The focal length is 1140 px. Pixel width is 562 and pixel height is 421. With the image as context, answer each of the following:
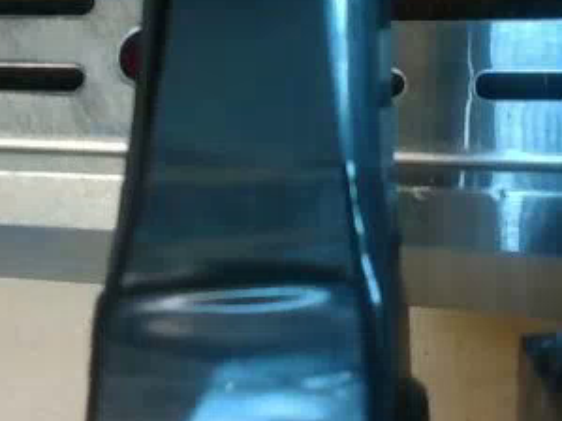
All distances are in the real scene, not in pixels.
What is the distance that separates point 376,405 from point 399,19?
12.7 centimetres

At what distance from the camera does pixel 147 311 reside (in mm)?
94

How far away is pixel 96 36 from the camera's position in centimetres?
21.6

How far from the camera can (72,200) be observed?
0.699ft

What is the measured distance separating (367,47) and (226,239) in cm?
2.0

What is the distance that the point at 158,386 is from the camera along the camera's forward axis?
0.092 m

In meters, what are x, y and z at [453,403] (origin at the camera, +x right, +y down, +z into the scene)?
(0.036, 0.040, 0.242)

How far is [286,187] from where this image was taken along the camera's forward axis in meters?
0.094

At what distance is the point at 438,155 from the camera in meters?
0.197

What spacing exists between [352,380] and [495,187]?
0.362ft

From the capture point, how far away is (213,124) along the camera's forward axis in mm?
97

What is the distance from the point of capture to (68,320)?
26.4 centimetres

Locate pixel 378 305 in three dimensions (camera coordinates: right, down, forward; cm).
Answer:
(0.8, 0.7, 9.1)

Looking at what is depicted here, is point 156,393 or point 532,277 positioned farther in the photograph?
point 532,277

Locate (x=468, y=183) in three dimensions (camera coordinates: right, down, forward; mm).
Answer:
(31, -5, 195)

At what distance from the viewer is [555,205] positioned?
192 mm

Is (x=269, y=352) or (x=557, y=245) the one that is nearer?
(x=269, y=352)

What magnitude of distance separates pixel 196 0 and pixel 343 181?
21mm

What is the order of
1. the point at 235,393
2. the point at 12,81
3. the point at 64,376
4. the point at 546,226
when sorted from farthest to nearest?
1. the point at 64,376
2. the point at 12,81
3. the point at 546,226
4. the point at 235,393

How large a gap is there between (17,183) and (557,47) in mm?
100

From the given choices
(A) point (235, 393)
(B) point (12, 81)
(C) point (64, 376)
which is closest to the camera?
(A) point (235, 393)

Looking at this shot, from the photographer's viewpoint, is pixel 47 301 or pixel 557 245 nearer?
pixel 557 245

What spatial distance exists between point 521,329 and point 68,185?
3.90 inches
